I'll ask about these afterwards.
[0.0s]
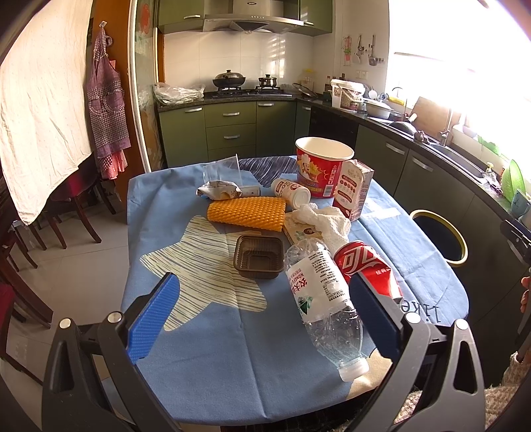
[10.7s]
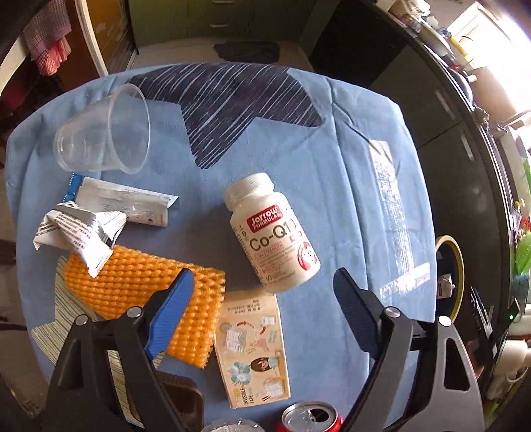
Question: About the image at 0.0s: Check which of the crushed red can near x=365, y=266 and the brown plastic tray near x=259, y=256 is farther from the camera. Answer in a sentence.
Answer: The brown plastic tray is the farther one.

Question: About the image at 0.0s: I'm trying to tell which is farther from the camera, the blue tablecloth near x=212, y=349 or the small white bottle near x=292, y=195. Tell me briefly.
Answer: Farther: the small white bottle

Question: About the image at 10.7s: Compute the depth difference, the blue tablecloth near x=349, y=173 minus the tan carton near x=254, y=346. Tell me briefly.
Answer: Looks like 2.7 inches.

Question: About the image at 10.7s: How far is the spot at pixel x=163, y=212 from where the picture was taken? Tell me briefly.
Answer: Looks like 5.4 inches.

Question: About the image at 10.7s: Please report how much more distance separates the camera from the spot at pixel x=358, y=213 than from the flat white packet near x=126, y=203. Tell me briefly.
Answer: 2.8 inches farther.

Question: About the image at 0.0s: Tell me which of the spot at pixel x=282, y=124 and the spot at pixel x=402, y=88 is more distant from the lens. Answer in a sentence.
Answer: The spot at pixel x=282, y=124 is more distant.

